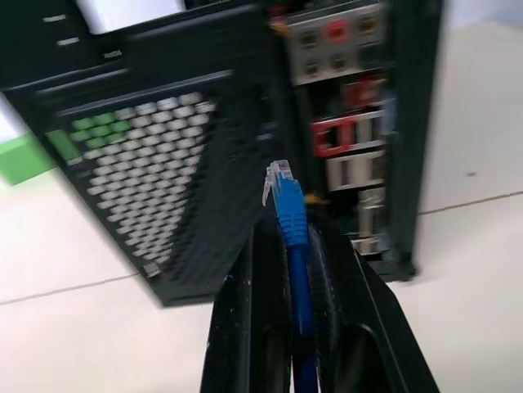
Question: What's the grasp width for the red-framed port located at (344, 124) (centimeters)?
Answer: Approximately 2.0cm.

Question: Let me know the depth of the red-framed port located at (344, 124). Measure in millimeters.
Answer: I'd estimate 160mm.

